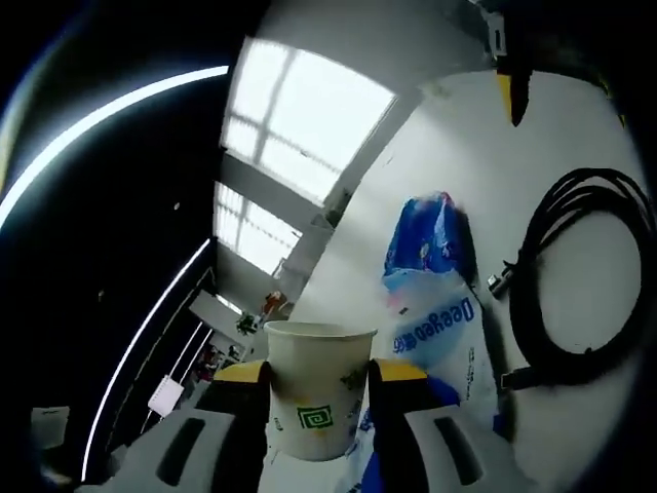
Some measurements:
| direct distance the white paper cup at (318, 388)–the spot at pixel (355, 426) | 0.04m |
| measured distance the spot at pixel (210, 262) to the spot at pixel (291, 176) | 3.71m |
| depth offset the spot at pixel (210, 262) relative to the white paper cup at (318, 388) | 5.03m |
| the spot at pixel (252, 260) distance from viewpoint | 4.55m |
| depth at the spot at pixel (291, 176) | 2.61m |
